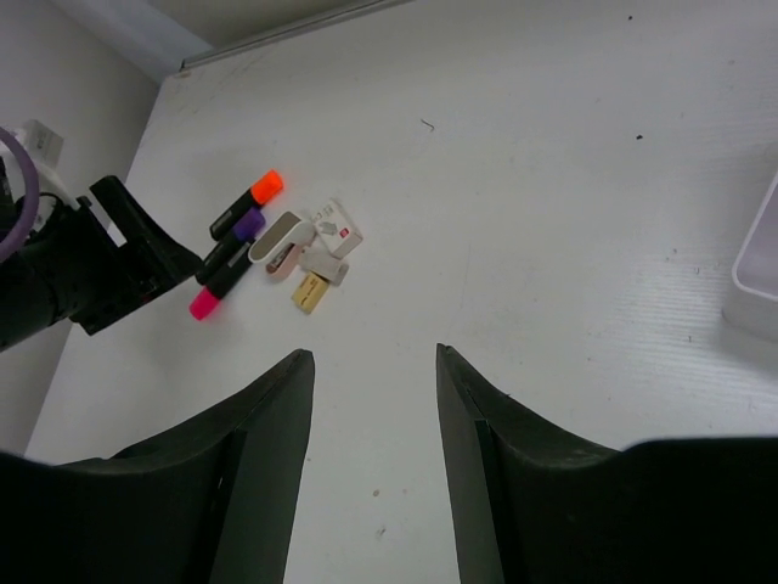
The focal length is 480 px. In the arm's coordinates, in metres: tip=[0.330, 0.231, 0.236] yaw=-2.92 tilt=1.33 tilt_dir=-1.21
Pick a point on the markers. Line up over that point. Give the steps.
Markers: pixel (231, 239)
Where the gripper would land: (543, 438)
Offset right in the image ≈ -0.292 m
Offset up in the image ≈ 0.225 m
Image right, in the arm's axes = (cos(yaw), sin(yaw)) = (cos(-2.92), sin(-2.92)) = (-0.976, -0.220)
Image up, in the arm's axes = (-sin(yaw), cos(yaw)) = (0.220, -0.976)
Move = offset right * image right + offset up * image up = -0.292 * (-0.976, -0.220) + 0.225 * (0.220, -0.976) = (0.334, -0.155) m
New position = tip + move = (0.330, 0.231) + (0.334, -0.155) = (0.664, 0.076) m
Length of the move = sqrt(0.334^2 + (-0.155)^2) = 0.368 m
Lined up to begin with (within 0.02 m)? 0.368 >= 0.02, so no
